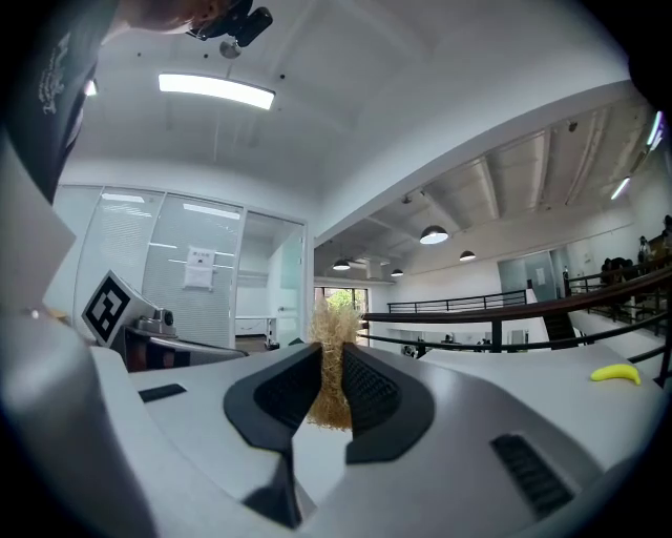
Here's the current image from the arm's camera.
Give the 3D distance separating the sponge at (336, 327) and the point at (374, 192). ~1.85 m
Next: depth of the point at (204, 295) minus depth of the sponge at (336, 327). ~1.49 m
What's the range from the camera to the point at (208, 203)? ~1.76 m
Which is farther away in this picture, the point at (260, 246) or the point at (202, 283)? the point at (260, 246)
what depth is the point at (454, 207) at ~4.14 m
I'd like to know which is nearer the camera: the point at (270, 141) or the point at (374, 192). the point at (374, 192)
